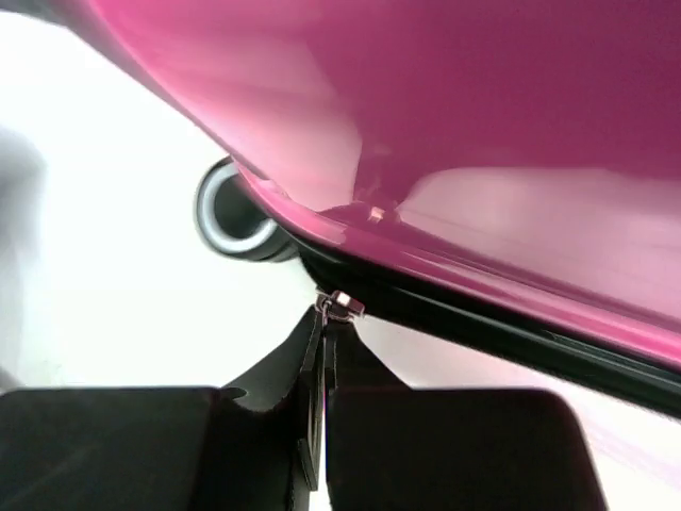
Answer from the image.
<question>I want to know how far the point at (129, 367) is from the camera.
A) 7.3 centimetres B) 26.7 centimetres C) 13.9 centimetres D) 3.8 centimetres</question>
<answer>B) 26.7 centimetres</answer>
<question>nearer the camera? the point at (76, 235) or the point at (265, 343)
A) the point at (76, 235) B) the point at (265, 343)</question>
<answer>B) the point at (265, 343)</answer>
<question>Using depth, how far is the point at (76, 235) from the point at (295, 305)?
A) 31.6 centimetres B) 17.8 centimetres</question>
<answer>B) 17.8 centimetres</answer>
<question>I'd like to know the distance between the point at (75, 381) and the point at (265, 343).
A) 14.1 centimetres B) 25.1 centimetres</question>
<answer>A) 14.1 centimetres</answer>
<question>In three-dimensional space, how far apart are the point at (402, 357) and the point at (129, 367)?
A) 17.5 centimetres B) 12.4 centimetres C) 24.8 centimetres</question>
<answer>A) 17.5 centimetres</answer>
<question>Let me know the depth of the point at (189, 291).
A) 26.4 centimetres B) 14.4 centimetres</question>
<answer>A) 26.4 centimetres</answer>
